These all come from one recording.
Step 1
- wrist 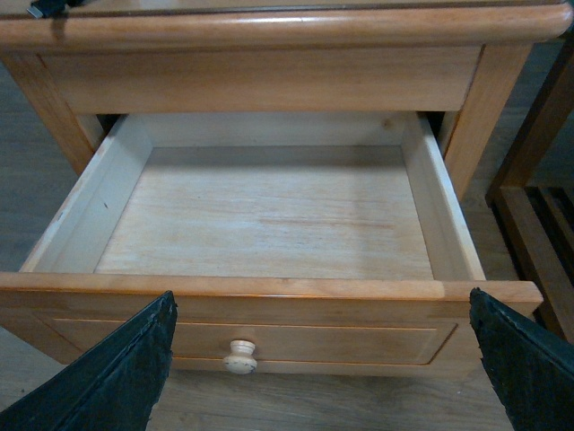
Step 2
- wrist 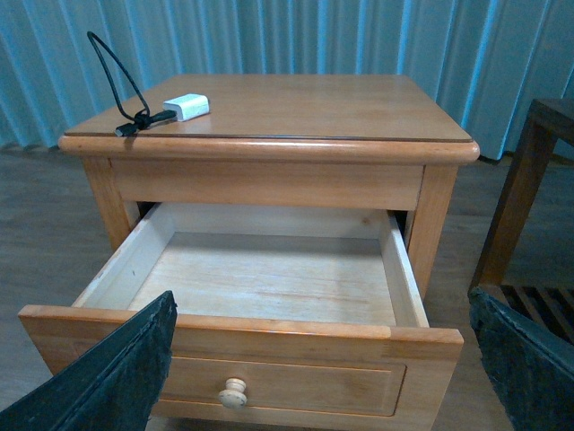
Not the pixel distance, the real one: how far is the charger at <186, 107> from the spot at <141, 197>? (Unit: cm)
Approximately 12.8 cm.
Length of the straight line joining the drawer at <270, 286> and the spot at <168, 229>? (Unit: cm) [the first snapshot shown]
Approximately 21.2 cm.
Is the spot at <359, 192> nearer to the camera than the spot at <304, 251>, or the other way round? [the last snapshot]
The spot at <359, 192>.
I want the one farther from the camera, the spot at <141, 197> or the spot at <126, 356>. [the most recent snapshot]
The spot at <141, 197>.
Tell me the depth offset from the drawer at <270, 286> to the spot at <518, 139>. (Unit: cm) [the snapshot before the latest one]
Approximately 45.9 cm.
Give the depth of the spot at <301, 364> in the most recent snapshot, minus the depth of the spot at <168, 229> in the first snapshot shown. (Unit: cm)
-8.6 cm.
